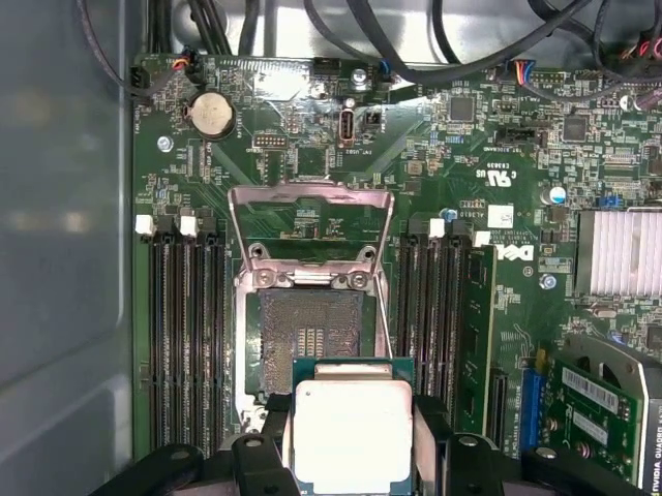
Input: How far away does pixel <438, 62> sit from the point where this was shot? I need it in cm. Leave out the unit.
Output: 21.5
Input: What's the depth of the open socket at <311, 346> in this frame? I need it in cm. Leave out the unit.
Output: 20.8
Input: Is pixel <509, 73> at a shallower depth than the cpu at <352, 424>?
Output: no
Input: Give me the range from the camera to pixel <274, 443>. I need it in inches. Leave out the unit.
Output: 4.2
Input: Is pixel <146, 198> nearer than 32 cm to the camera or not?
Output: yes
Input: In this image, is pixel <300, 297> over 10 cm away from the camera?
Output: yes
